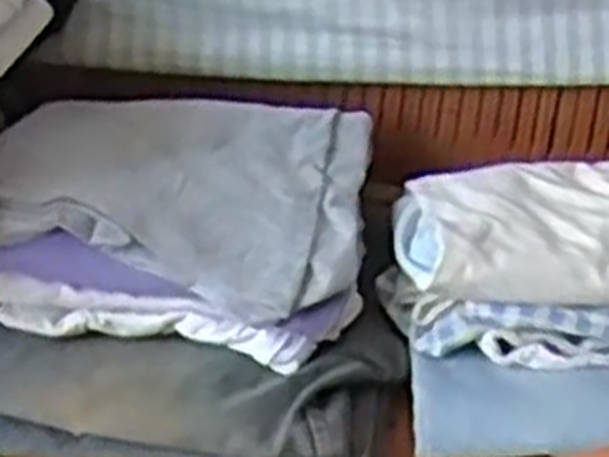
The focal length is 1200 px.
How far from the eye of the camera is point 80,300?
0.735 m

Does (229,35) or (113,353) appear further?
(229,35)

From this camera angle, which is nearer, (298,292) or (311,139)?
(298,292)

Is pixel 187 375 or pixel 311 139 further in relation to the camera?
pixel 311 139

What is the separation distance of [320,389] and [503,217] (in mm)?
154

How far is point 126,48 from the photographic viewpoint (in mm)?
863

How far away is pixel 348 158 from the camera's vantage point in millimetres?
792

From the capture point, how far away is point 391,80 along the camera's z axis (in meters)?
0.847

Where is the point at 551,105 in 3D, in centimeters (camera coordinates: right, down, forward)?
(17.5, -8.7, 83.8)

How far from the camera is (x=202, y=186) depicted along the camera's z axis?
2.426 feet

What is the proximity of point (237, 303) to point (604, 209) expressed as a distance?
241 mm

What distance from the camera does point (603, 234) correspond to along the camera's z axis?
0.728 meters

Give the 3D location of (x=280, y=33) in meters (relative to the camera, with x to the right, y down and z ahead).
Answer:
(-0.017, -0.137, 0.842)

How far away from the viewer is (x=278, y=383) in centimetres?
69.9

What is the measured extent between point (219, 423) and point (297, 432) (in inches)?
1.71

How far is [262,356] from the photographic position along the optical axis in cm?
72.3

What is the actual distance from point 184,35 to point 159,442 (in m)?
0.306

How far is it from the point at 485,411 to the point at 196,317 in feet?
0.588

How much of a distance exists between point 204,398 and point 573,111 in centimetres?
33.9

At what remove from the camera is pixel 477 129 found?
0.852 m

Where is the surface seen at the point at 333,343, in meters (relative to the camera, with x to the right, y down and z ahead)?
(0.018, 0.070, 0.735)
